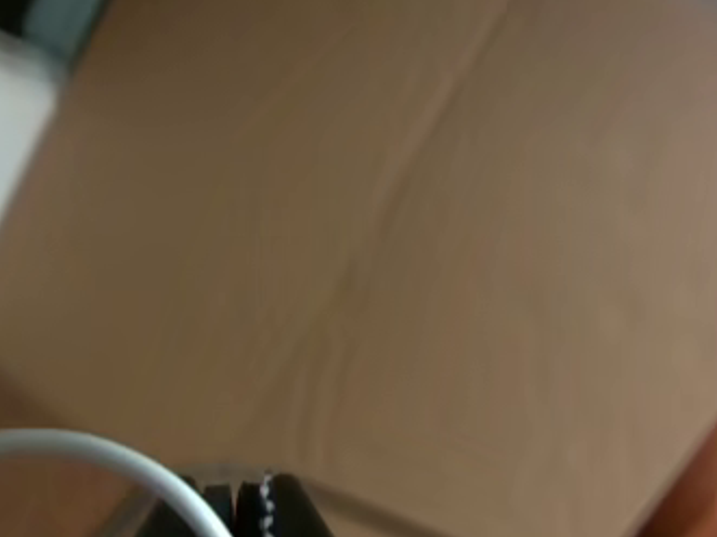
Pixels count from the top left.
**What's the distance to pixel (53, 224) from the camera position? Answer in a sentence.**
It's about 0.833 meters away.

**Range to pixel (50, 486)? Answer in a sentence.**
Its depth is about 0.723 meters.

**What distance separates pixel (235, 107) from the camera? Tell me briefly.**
About 0.806 meters.

